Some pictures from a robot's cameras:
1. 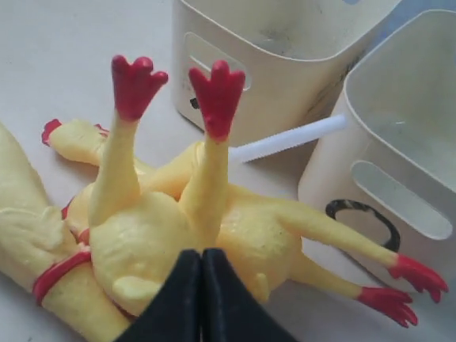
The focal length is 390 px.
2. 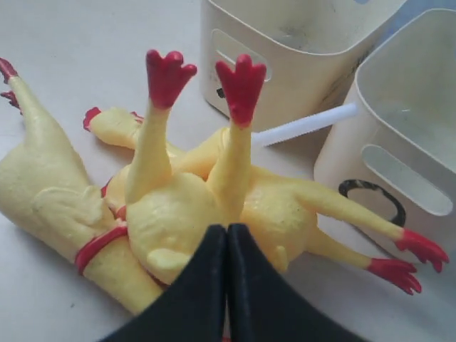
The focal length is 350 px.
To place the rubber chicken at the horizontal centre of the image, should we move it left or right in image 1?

Right.

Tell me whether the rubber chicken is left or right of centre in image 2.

Left.

